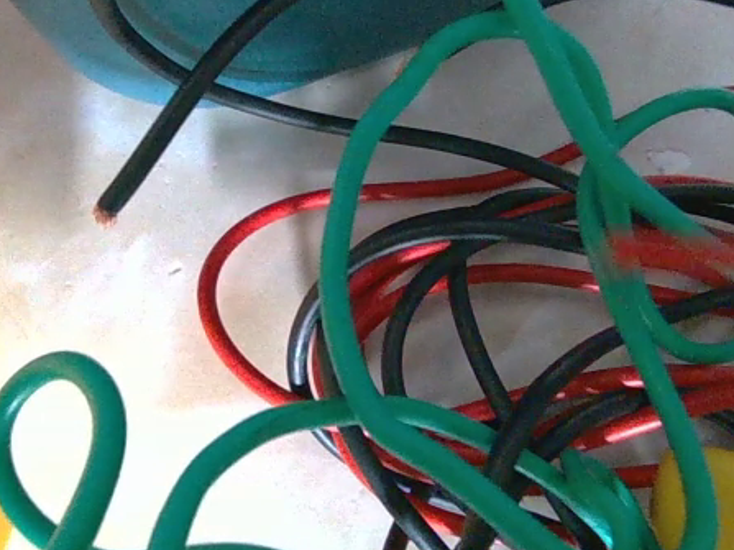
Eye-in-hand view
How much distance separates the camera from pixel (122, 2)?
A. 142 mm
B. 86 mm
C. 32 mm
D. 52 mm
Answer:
B
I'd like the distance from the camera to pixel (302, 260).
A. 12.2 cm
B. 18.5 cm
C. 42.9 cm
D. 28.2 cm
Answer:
A
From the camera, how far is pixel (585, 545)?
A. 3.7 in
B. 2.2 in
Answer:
A
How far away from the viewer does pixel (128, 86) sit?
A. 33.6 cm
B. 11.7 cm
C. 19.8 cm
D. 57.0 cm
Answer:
B
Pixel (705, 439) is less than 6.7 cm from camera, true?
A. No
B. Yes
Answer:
A
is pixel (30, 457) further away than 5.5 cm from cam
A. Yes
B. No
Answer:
A
